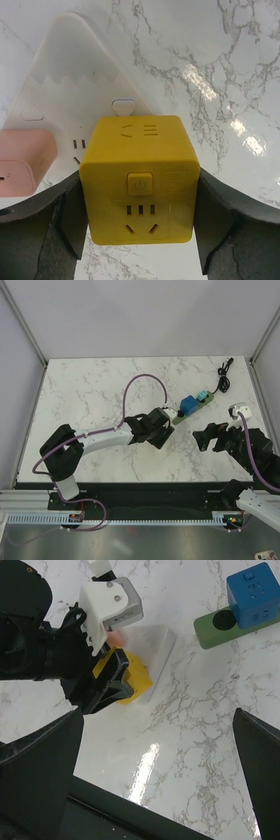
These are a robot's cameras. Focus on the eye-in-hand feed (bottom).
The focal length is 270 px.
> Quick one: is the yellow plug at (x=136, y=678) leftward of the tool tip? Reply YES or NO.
YES
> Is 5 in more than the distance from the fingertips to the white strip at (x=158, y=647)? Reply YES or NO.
NO
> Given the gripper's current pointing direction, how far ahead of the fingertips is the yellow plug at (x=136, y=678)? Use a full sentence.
Moving straight along its axis, the tool tip reaches the level of the yellow plug at (x=136, y=678) after 161 mm.
